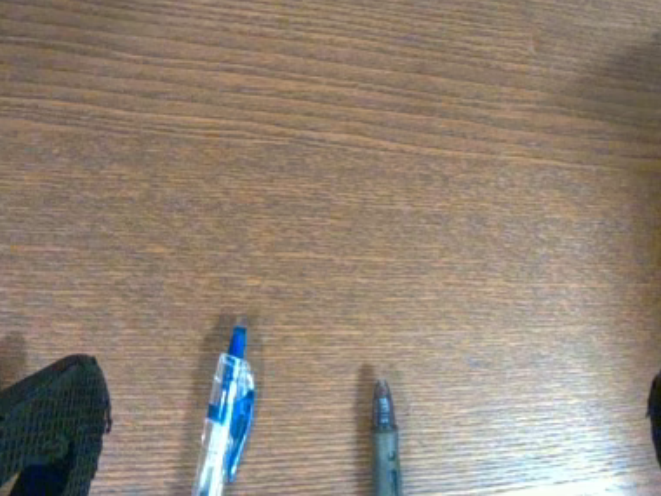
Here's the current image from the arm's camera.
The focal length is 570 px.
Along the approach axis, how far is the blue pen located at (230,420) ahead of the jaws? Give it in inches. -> It's 2.9 in.
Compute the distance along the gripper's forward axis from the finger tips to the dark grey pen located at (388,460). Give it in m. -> Approximately 0.076 m.
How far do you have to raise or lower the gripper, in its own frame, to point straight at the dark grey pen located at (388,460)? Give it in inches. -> It's 4.6 in down.
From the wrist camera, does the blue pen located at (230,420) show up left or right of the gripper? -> It's left for the blue pen located at (230,420).
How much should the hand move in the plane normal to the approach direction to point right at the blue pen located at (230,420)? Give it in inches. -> The gripper should go 2.2 in left and 3.7 in down.
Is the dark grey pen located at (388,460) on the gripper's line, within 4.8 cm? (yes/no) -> No
